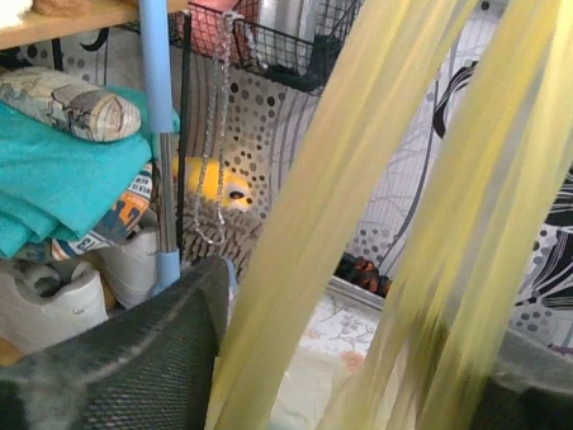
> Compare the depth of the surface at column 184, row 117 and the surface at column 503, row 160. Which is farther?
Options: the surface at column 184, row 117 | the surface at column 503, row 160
the surface at column 184, row 117
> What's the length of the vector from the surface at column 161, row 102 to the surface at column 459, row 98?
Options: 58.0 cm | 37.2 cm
37.2 cm
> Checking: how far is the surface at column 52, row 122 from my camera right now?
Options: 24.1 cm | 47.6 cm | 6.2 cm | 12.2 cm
47.6 cm
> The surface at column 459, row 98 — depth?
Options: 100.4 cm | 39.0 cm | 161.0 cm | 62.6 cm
62.6 cm
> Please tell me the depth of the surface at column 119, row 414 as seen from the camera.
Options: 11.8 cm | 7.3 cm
7.3 cm
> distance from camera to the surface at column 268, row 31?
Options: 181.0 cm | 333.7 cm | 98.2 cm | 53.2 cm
53.2 cm
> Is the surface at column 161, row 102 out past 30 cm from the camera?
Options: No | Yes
Yes
